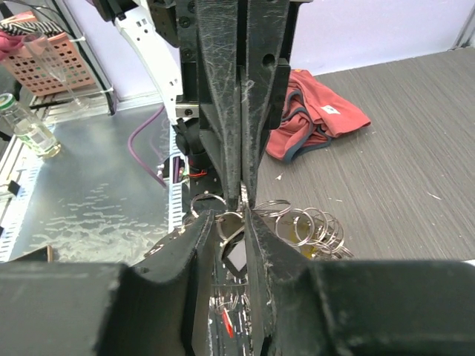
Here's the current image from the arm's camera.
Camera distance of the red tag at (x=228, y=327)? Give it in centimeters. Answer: Roughly 46.0 cm from the viewpoint.
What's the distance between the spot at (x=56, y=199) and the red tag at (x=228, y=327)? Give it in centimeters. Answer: I'd say 48.4 cm.
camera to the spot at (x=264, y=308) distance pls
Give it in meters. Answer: Around 0.072 m.
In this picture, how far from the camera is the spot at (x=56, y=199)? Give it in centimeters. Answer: Its depth is about 66.2 cm.
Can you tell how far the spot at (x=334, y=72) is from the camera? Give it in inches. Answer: Maybe 31.2 in.
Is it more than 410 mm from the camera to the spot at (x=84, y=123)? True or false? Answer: True.
